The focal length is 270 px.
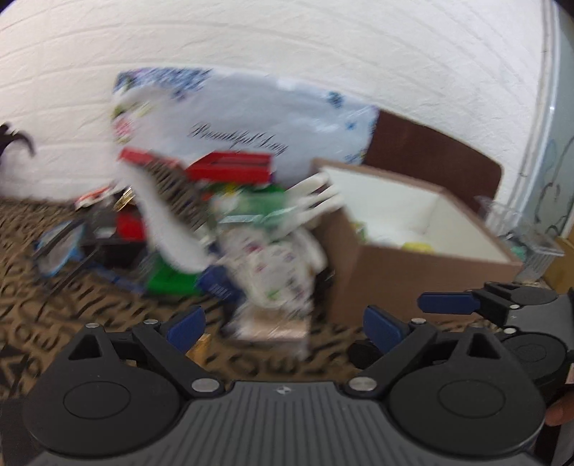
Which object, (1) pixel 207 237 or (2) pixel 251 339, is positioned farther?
(1) pixel 207 237

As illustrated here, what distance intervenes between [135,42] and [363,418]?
21.50 inches

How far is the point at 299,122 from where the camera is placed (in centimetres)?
43.9

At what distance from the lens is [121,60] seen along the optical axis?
32.4 centimetres

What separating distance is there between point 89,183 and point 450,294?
608 mm

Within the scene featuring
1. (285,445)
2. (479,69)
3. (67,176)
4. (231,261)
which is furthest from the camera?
(479,69)

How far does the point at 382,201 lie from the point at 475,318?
28.4 centimetres

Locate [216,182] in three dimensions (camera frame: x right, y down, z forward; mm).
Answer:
(-85, -77, 326)

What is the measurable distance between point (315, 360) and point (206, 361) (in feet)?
0.350

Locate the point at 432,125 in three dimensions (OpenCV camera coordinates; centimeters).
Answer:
(35.2, -27.6, 51.5)

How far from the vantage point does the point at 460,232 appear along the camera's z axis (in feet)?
1.432

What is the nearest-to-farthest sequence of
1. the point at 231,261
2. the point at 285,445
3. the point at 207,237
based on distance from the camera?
the point at 285,445, the point at 231,261, the point at 207,237

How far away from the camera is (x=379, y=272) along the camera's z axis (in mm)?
250

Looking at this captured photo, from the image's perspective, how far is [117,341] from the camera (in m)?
0.077

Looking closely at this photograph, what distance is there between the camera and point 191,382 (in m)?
0.060

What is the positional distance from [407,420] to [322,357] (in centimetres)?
22.6

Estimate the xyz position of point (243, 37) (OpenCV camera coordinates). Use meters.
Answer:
(-0.069, -0.356, 0.358)

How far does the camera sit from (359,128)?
0.458m

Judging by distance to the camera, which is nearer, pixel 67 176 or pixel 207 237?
pixel 207 237

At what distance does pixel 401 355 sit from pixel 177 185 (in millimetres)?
270

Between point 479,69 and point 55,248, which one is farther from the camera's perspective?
point 479,69

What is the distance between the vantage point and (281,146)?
459 mm

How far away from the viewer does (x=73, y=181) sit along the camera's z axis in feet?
1.355
